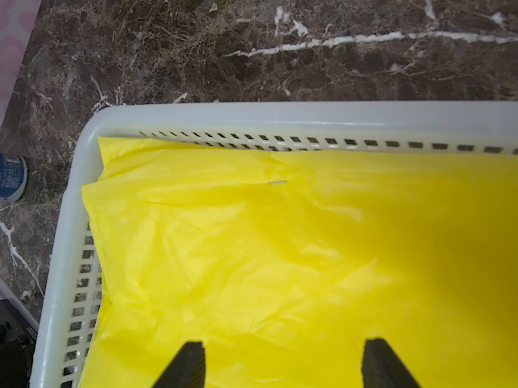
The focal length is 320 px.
gripper advance needed to reach the basket @ (321, 112) (centimetres): 10
gripper line-up move for the basket @ (321, 112) (centimetres; count right and up as positive): +2, +4
